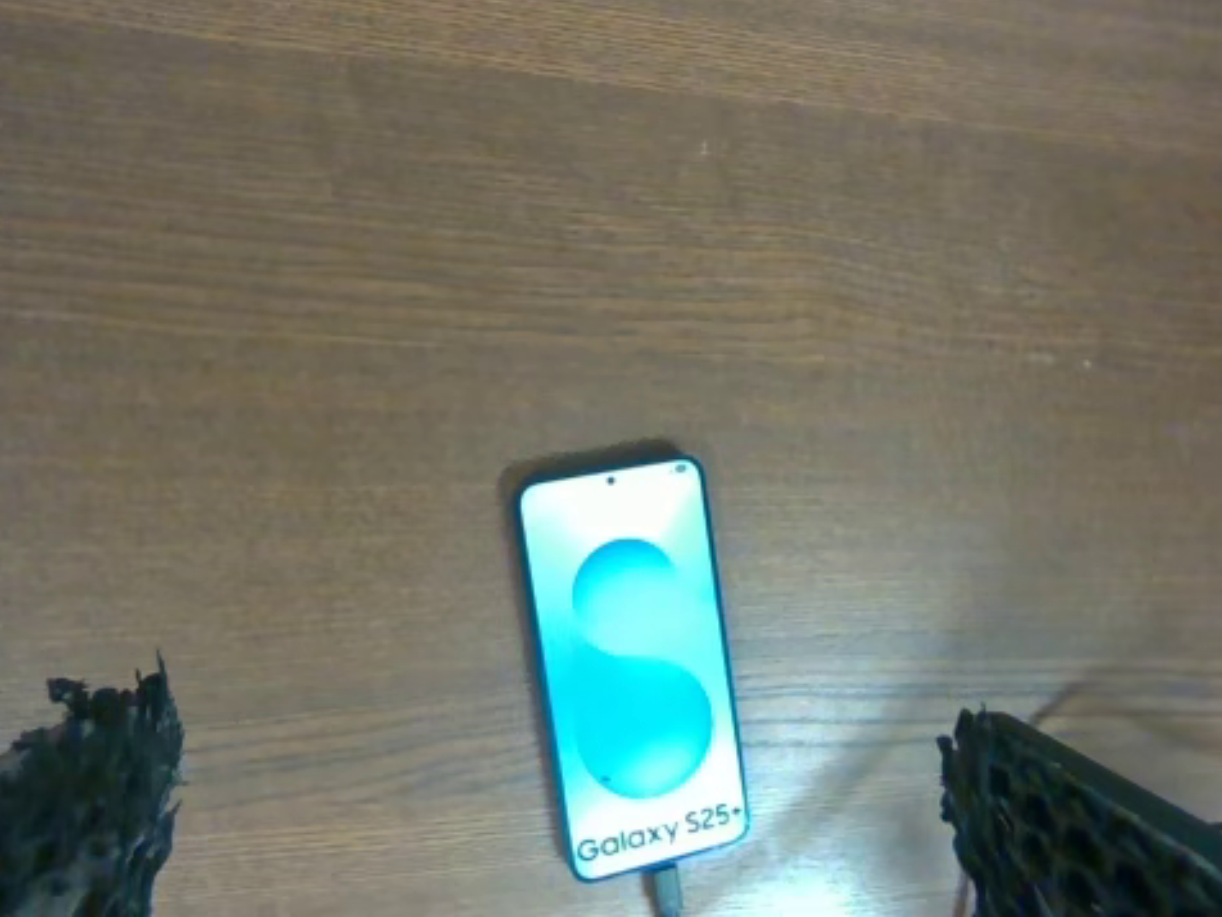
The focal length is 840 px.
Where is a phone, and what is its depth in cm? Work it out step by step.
Pixel: (614, 522)
Edge pixels: (606, 470), (665, 862)
Span in pixels = √((665 - 606)² + (862 - 470)²) = 396 px
Real span ≈ 15.7 cm
Distance from the camera = focal length × real span / span in pixels = 840 × 15.7 / 396 = 33.3 cm
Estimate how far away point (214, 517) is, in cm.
29.3
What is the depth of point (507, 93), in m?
0.318
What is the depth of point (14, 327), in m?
0.277
